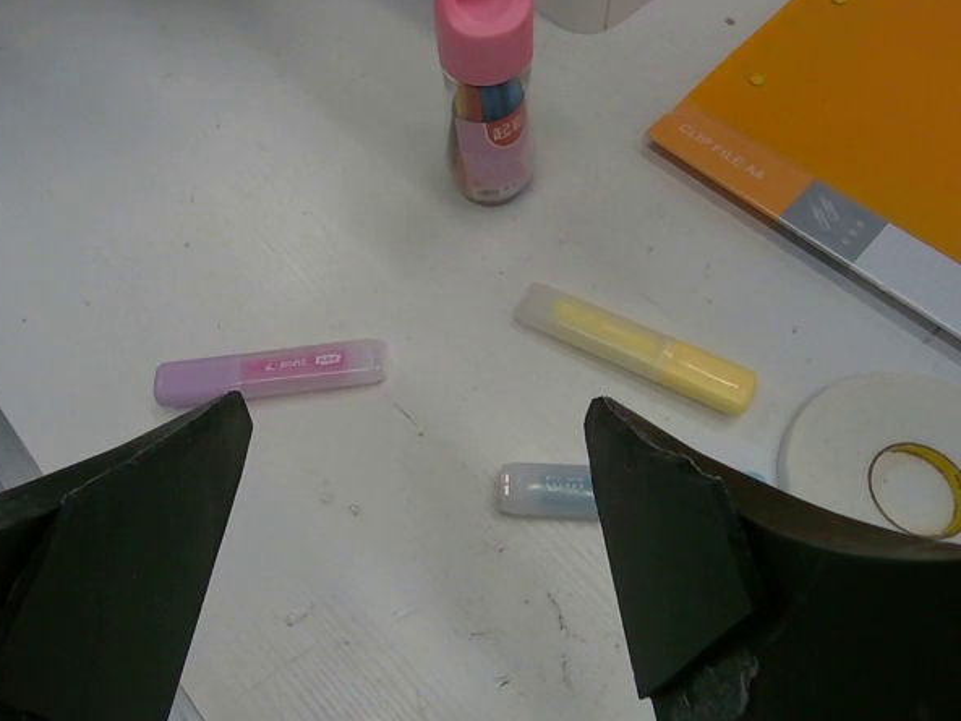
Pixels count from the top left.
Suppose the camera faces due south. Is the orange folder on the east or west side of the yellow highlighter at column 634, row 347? west
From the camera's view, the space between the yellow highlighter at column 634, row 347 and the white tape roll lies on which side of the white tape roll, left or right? left
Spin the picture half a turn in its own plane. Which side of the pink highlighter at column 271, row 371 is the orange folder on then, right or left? left
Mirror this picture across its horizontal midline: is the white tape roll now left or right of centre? right
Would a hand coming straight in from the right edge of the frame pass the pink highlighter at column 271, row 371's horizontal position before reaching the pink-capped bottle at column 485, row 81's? no
